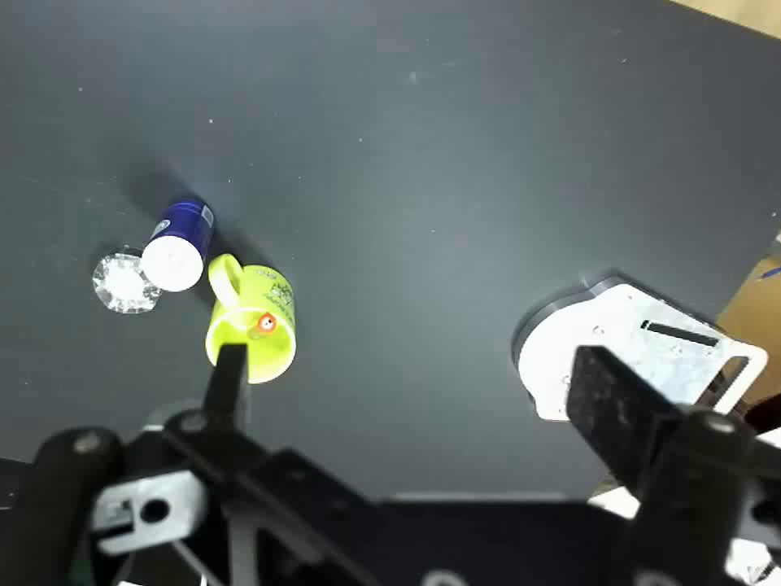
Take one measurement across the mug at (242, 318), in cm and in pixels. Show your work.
Physical span ~ 7.9 cm
Endpoints: (211, 317), (294, 321)
Apparent span = sqrt((294 - 211)**2 + (321 - 317)**2) = 83 px
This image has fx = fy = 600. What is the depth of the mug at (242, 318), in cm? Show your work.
Distance from the camera = focal length * physical span / apparent span = 600 * 7.9 / 83 = 57.1 cm
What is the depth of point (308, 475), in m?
0.092
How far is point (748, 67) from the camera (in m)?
0.558
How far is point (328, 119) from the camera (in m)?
0.570
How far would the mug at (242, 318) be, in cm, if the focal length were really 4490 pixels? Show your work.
Distance from the camera = focal length * physical span / apparent span = 4490 * 7.9 / 83 = 427.4 cm
